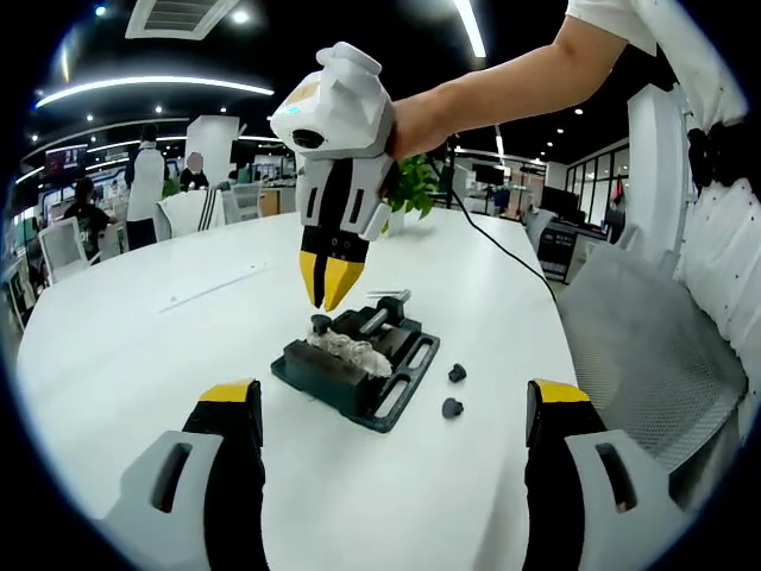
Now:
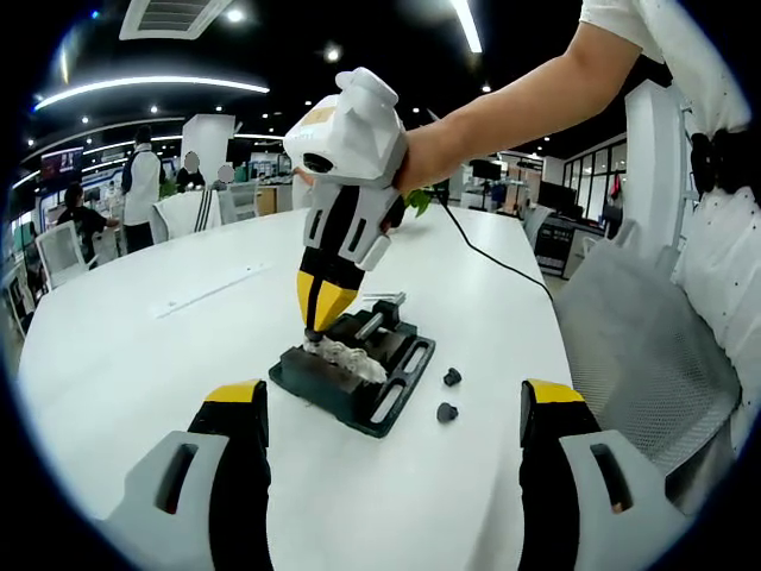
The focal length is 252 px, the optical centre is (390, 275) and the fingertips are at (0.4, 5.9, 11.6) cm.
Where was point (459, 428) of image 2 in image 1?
[464, 424]
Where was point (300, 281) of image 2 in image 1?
[302, 260]
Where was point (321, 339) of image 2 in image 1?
[325, 331]
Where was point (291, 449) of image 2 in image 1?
[293, 444]
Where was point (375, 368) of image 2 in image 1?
[379, 361]
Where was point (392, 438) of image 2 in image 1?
[397, 433]
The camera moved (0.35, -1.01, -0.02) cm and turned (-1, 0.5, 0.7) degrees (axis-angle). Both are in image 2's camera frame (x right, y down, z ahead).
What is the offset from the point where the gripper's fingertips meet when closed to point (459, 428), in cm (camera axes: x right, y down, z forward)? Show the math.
Same point in image 1: (464, 424)
Lens distortion: too large to triangulate
Estimated depth ~ 19.0 cm
Right of the camera ~ 6.3 cm
Down from the camera ~ 13.9 cm
From the fingertips = (right, down, depth) - fingertips = (6.3, 13.9, 19.0) - (0.4, 5.9, 11.6) = (5.9, 8.0, 7.4) cm
Between the fingers? no
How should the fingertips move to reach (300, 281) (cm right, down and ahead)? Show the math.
Same point in image 1: (302, 260)
Lens distortion: too large to triangulate
Estimated depth ~ 21.2 cm
Right of the camera ~ -7.9 cm
Down from the camera ~ 0.6 cm
From the fingertips = (right, down, depth) - fingertips = (-7.9, 0.6, 21.2) - (0.4, 5.9, 11.6) = (-8.3, -5.3, 9.6) cm
Between the fingers? no
